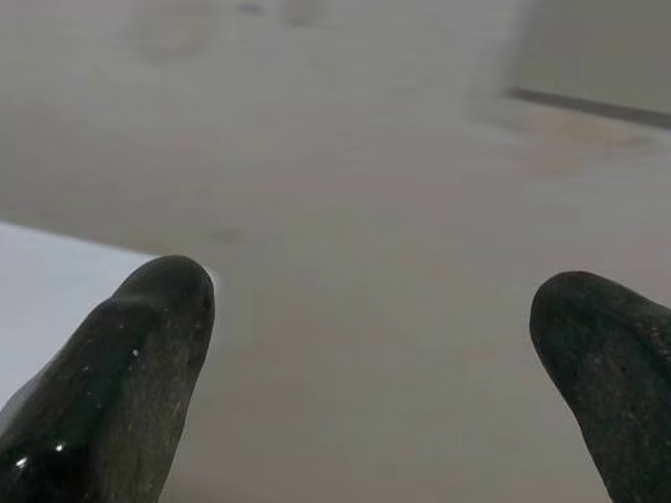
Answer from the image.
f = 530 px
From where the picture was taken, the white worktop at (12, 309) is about 11.2 inches away.
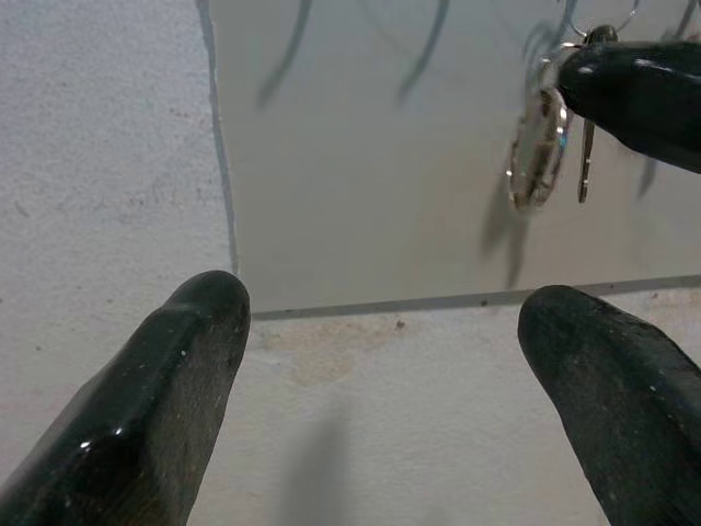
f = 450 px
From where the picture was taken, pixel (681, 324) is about 11.5 inches away.
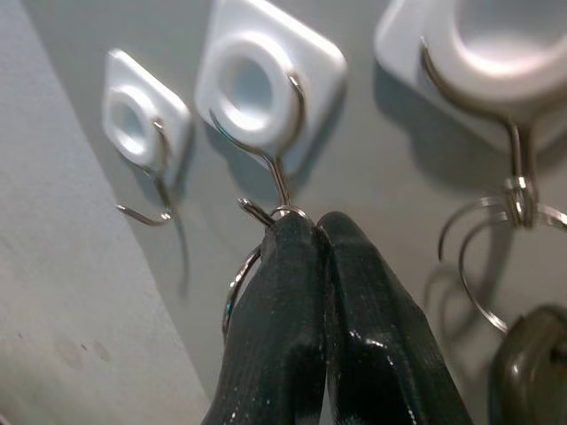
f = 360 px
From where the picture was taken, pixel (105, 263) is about 8.7 inches away.
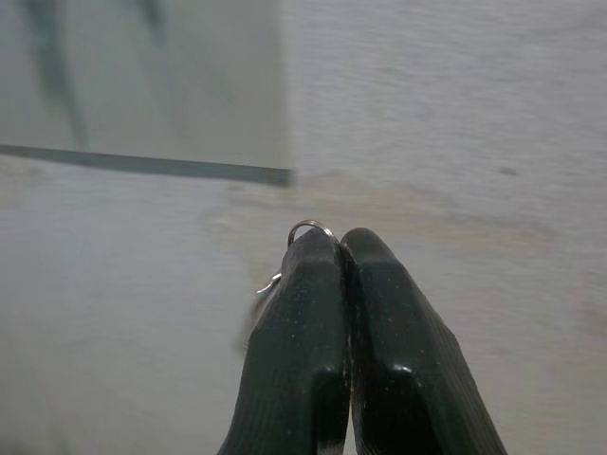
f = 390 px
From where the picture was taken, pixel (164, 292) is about 10.5 inches away.
